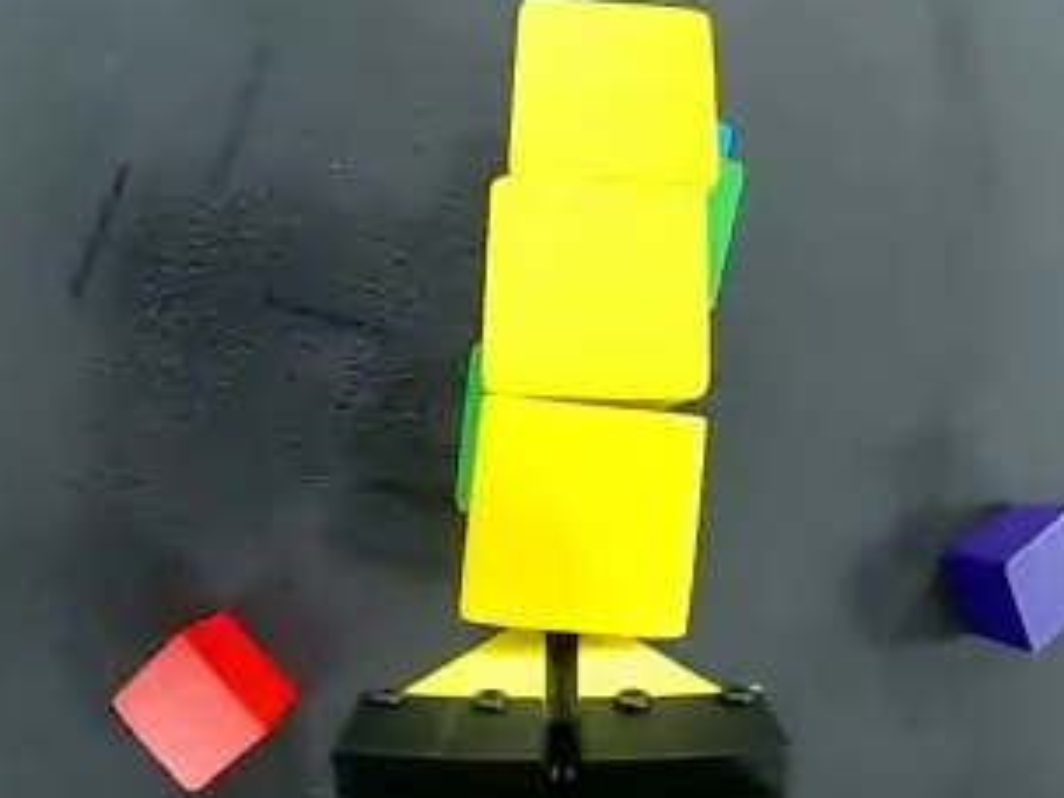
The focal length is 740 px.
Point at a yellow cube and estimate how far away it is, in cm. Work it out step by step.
Location: (589, 491)
Edge pixels: (572, 632), (593, 406)
Size in pixels = √((593 - 572)² + (632 - 406)²) = 227 px
Actual size ≈ 3.0 cm
Distance = focal length · actual size / size in pixels = 740 · 3.0 / 227 = 9.8 cm
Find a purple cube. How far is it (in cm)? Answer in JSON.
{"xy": [1027, 579], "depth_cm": 15.9}
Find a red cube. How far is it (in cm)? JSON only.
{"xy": [211, 694], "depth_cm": 14.3}
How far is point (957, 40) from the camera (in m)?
0.22
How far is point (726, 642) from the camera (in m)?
0.18
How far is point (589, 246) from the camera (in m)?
0.10
